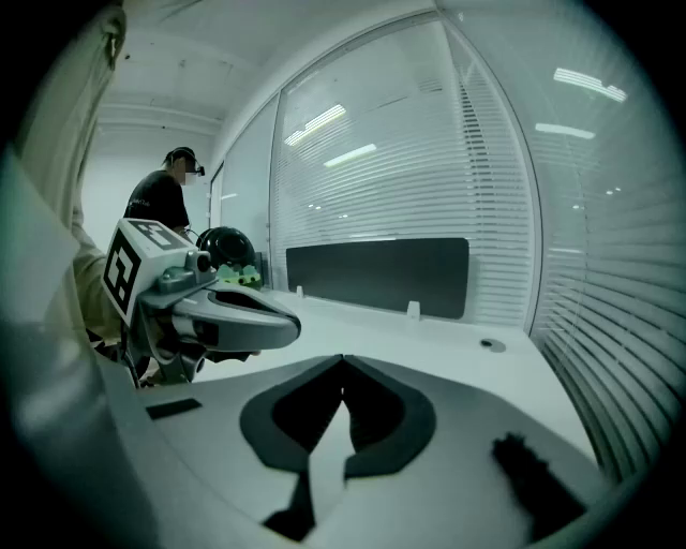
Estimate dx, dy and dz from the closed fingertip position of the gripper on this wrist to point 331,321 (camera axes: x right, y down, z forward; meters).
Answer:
(-0.033, 0.108, 0.412)

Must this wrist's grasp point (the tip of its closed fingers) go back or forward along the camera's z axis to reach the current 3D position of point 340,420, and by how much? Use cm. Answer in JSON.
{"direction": "forward", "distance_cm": 7.3}

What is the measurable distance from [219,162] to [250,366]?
2737mm

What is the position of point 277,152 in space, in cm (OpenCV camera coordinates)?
(-45.2, -81.1, 90.6)

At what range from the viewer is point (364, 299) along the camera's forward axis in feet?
1.946

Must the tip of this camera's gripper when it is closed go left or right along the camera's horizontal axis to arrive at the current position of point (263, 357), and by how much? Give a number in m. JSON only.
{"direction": "left", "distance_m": 0.175}

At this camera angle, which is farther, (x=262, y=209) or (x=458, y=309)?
(x=262, y=209)

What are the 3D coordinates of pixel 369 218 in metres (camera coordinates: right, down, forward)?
(0.097, -0.206, 0.594)

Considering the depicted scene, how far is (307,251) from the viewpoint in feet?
2.423

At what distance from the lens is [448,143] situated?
39.2cm

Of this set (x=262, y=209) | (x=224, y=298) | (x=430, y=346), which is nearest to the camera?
(x=224, y=298)

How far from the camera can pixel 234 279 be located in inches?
26.63

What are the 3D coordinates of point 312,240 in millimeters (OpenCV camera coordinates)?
(-153, -155, 777)

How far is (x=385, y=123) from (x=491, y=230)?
0.551 meters

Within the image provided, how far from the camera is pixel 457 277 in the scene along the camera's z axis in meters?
0.406

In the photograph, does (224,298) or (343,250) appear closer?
(224,298)

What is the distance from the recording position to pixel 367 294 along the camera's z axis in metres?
0.585

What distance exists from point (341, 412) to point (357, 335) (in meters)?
0.232

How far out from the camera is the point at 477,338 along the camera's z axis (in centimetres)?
33.4

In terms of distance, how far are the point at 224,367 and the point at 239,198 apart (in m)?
1.486

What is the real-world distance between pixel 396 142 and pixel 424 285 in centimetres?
52.8

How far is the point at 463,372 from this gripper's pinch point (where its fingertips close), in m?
0.302

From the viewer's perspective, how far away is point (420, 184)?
47.2 cm

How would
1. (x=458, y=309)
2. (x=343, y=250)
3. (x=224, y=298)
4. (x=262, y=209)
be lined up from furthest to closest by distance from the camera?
(x=262, y=209) → (x=343, y=250) → (x=458, y=309) → (x=224, y=298)

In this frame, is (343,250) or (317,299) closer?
(343,250)

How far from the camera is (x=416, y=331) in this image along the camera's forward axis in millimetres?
412

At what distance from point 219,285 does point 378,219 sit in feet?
1.789
